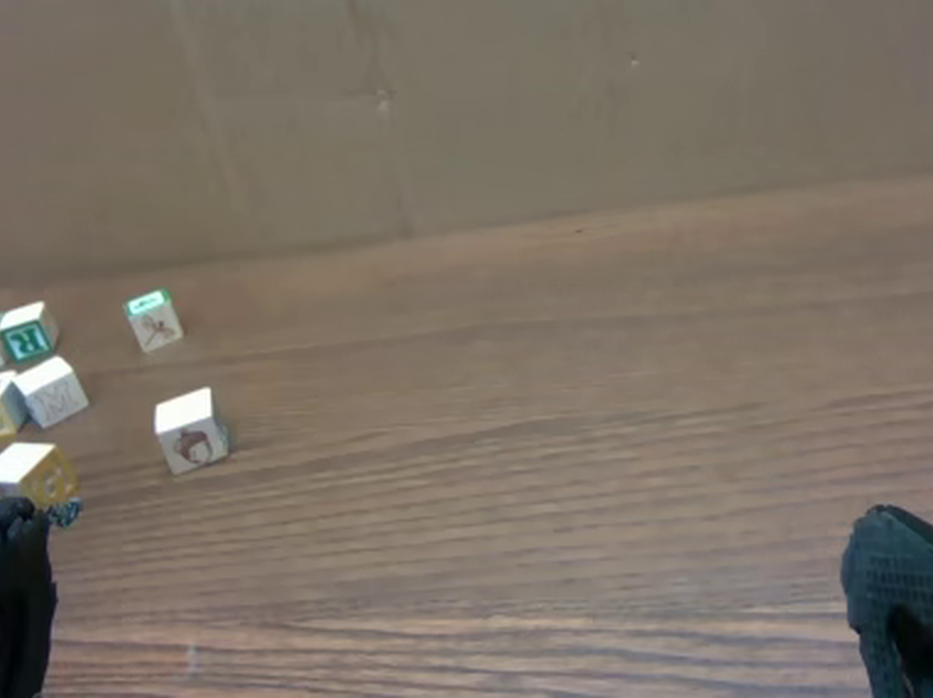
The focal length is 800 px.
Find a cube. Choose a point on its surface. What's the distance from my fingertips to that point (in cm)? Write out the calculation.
Where the fingertips would meet: pixel (466, 546), depth ≈ 9.5 cm
Cube: pixel (194, 439), depth ≈ 42.1 cm
Forward = object depth − fingertip depth = 42.1 − 9.5 = 32.6 cm
Right of the fingertips ≈ -14.5 cm
Down from the fingertips ≈ 6.4 cm
Distance = √(forward² + right² + down²) = √(32.6² + (-14.5)² + 6.4²) = 36.2 cm
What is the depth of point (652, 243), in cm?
55.6
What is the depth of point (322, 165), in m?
0.641
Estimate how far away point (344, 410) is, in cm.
44.9
